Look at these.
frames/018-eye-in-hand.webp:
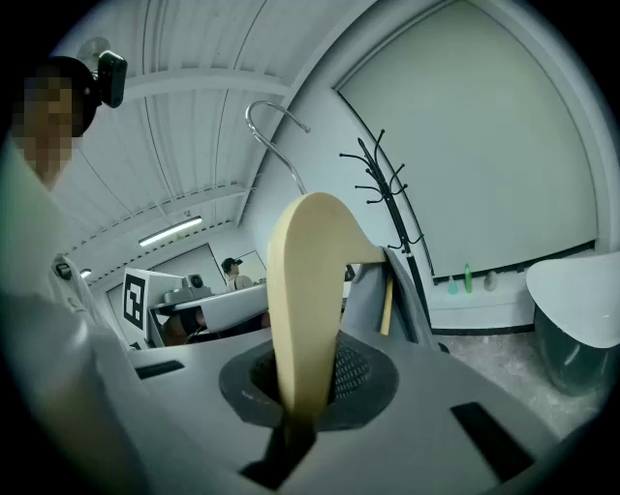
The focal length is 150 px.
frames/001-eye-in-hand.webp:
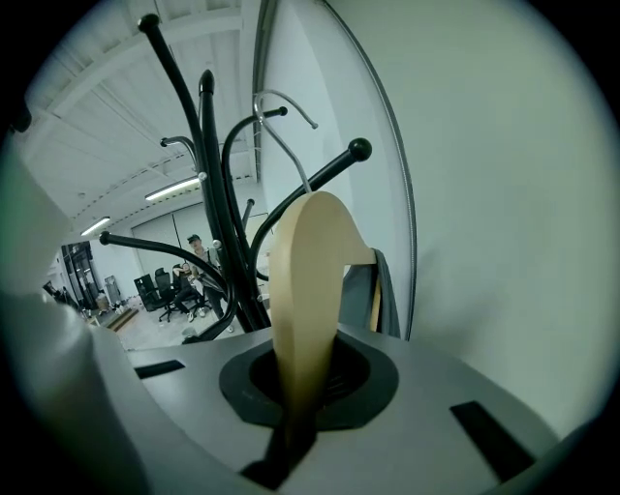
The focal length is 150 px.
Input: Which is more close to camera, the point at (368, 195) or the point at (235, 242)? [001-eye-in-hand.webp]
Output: point at (235, 242)
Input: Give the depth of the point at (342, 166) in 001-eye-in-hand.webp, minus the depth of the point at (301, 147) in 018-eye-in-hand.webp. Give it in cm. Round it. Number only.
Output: -134
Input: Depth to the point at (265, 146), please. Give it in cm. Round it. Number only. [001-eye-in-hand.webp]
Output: 166
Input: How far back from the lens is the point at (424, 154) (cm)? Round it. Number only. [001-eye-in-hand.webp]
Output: 26
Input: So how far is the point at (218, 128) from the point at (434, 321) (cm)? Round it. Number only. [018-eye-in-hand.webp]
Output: 293
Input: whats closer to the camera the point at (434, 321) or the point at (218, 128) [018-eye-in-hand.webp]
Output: point at (434, 321)
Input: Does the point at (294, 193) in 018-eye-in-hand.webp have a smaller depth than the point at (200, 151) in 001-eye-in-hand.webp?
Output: No
